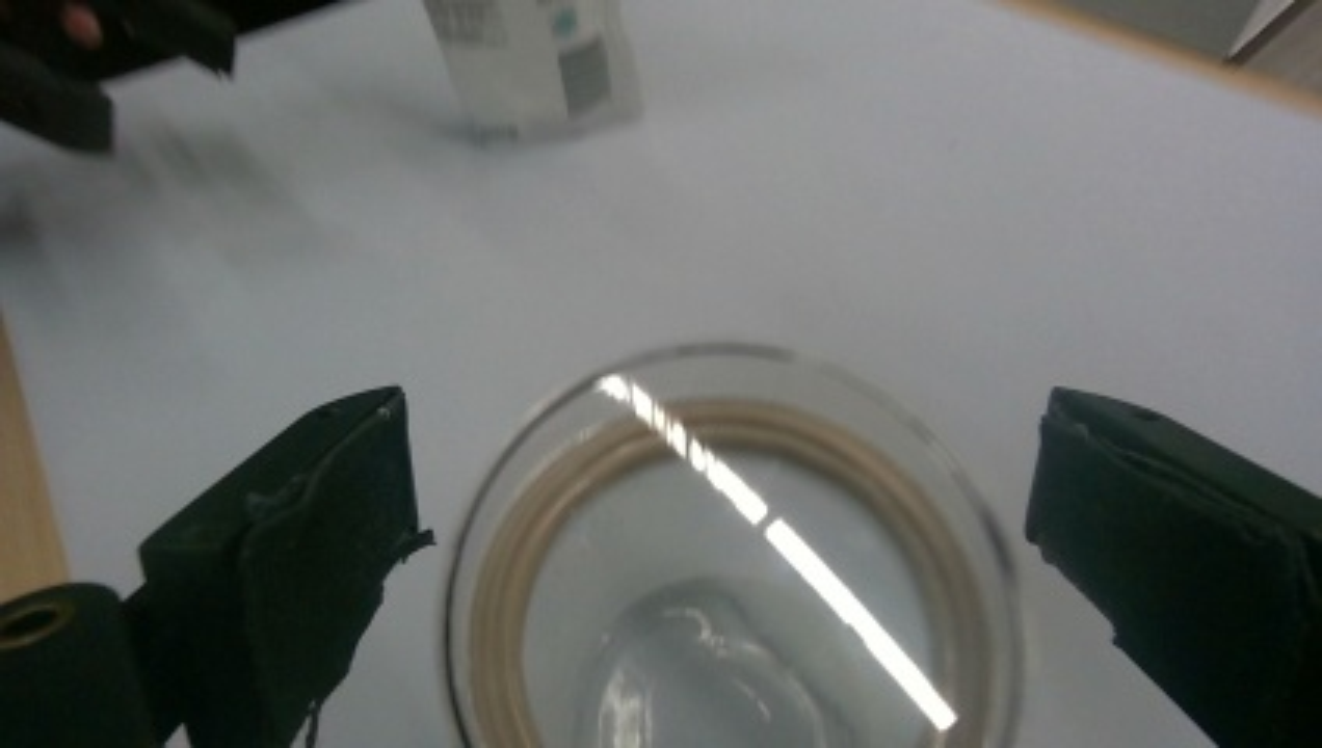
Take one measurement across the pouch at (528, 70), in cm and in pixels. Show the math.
Real span ≈ 8.5 cm
Endpoints: (447, 70), (634, 70)
Span in pixels = 634 - 447 = 187 px
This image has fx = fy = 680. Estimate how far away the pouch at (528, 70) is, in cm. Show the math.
Distance = focal length * real span / span in pixels = 680 * 8.5 / 187 = 30.9 cm
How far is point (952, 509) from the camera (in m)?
0.205
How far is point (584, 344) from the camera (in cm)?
25.3
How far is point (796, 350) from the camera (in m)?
0.245
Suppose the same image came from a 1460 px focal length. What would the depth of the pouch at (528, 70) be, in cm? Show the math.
Distance = focal length * real span / span in pixels = 1460 * 8.5 / 187 = 66.4 cm
